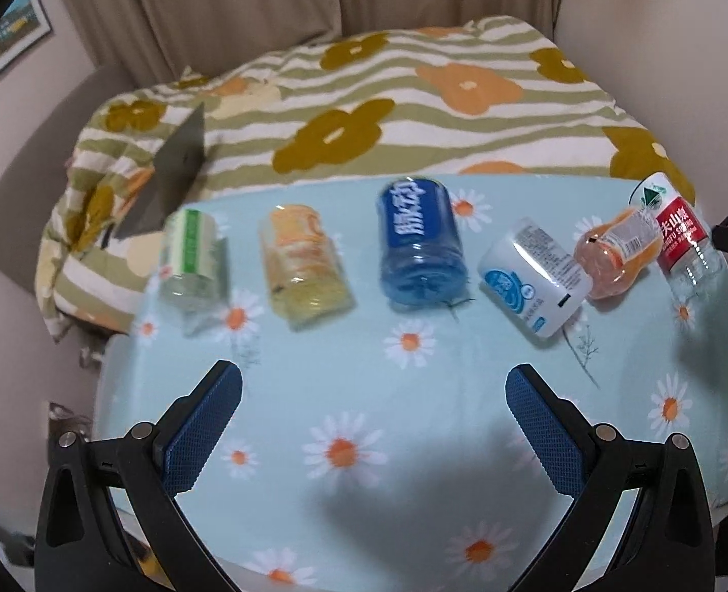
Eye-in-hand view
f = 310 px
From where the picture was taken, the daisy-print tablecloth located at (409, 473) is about 19.8 cm away.
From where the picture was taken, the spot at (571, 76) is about 61.0 cm away.
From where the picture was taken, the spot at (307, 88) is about 80.0 cm away.
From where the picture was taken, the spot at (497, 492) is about 17.8 cm away.
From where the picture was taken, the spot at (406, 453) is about 20.5 cm away.
